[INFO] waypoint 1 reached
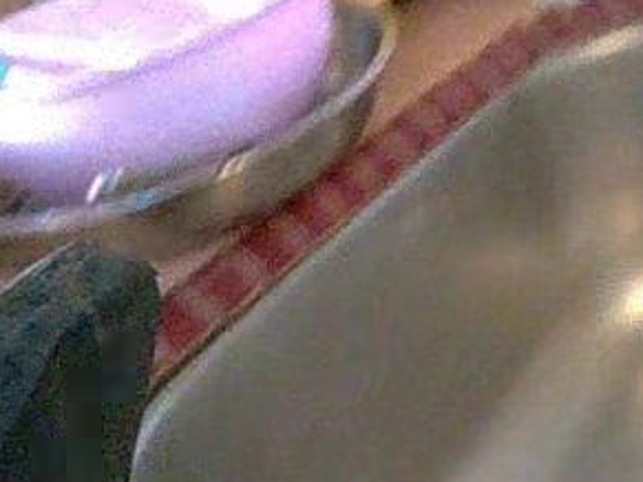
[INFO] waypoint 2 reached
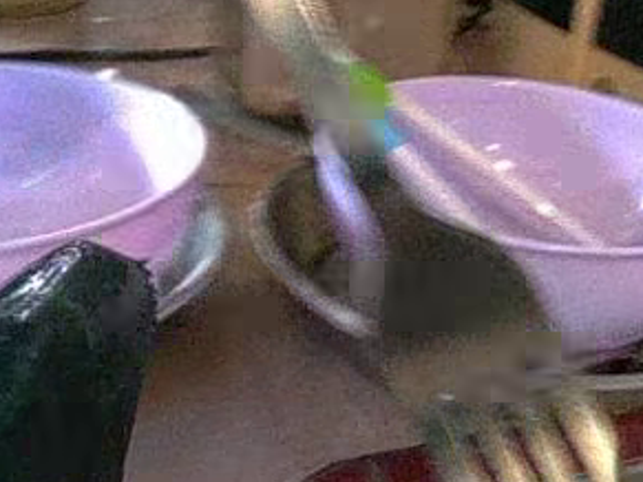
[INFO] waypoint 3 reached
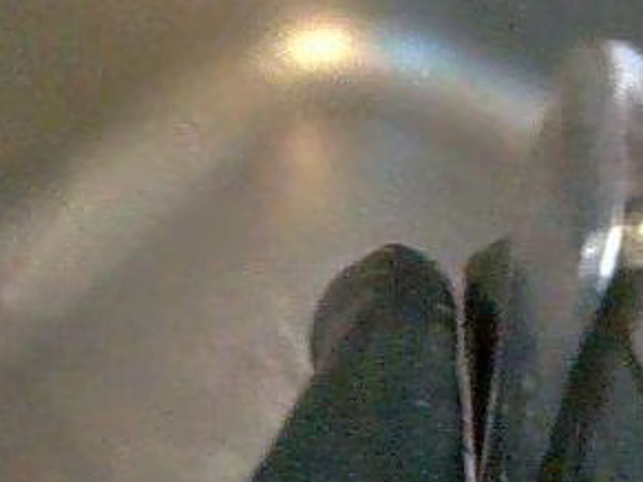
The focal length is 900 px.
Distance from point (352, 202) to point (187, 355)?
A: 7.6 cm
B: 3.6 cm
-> A
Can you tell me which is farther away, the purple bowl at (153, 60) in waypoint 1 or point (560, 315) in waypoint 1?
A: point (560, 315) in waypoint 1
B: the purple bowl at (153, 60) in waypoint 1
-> A
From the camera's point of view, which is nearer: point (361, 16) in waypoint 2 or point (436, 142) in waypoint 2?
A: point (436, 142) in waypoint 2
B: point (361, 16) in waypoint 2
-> A
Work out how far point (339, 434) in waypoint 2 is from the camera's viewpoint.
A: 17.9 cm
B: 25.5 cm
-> B
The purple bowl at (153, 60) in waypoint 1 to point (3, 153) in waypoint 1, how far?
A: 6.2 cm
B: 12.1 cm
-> A
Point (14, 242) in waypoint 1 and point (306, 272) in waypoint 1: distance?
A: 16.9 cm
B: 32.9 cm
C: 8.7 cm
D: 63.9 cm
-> C
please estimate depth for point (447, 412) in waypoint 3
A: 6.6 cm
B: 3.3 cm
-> A
